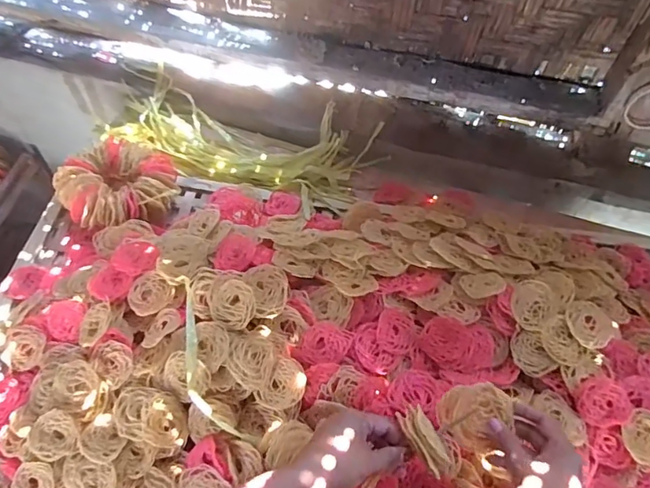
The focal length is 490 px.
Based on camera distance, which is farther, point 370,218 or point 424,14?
point 424,14

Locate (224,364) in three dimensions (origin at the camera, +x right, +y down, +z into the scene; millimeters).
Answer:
(-126, 152, 621)

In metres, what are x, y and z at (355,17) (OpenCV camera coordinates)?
(0.056, -0.421, 0.917)

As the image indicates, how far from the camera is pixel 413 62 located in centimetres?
93.5

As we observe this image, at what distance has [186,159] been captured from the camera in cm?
94.2

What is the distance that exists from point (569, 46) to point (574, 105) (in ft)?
0.345

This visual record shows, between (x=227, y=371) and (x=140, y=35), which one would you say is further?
(x=140, y=35)

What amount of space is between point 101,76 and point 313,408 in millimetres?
859

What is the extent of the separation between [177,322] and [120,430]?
0.493 feet

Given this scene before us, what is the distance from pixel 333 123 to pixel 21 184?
2.872 ft

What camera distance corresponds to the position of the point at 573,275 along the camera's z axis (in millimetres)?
752

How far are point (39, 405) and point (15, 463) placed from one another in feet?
0.245

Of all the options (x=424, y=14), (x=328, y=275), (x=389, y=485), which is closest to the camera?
(x=389, y=485)

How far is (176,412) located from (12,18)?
940 millimetres

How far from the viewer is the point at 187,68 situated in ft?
3.633

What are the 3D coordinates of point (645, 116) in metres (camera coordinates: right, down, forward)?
(0.549, -0.219, 0.844)

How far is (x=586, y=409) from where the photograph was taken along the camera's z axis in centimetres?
62.9

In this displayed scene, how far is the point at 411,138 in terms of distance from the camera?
0.989 metres

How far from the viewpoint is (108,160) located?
87.1 centimetres

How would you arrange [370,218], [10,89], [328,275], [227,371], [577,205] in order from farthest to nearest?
[10,89], [577,205], [370,218], [328,275], [227,371]

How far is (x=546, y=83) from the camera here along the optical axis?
937 millimetres

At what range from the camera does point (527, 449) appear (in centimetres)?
50.7

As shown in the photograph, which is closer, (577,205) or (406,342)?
(406,342)
